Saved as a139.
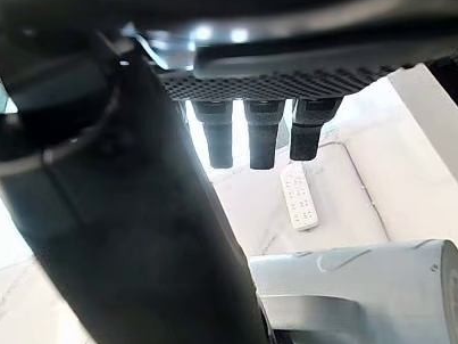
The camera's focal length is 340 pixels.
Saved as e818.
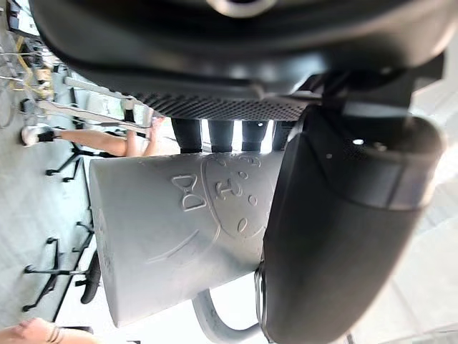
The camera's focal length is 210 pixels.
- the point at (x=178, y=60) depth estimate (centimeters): 4.7
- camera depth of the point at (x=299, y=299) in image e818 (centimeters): 6.5
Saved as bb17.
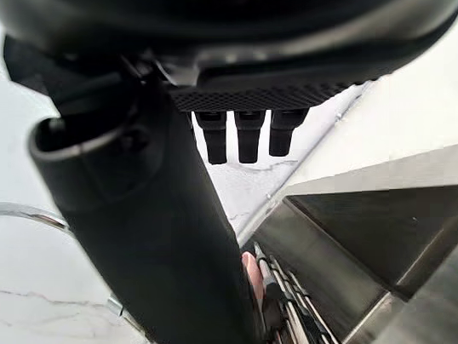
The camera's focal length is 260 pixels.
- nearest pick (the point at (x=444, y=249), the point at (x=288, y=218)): point at (x=444, y=249)
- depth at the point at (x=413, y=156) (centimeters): 9.9
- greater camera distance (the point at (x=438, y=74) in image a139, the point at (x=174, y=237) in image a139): point at (x=438, y=74) in image a139
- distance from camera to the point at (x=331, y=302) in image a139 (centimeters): 15.3
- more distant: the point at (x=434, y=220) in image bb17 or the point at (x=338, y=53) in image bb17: point at (x=434, y=220) in image bb17
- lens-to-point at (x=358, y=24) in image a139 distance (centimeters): 5.1
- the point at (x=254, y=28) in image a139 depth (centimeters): 5.1
